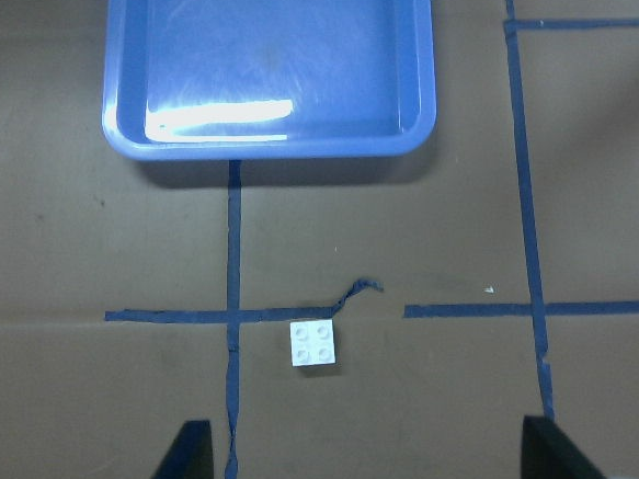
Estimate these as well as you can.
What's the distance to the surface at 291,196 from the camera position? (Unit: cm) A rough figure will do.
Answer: 42 centimeters
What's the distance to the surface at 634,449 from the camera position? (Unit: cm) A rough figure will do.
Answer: 37 centimeters
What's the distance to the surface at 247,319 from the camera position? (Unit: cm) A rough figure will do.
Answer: 40 centimeters
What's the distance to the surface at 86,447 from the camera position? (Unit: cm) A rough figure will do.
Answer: 39 centimeters
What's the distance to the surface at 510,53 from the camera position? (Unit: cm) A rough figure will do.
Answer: 44 centimeters
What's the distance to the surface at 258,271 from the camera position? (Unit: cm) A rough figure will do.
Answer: 41 centimeters
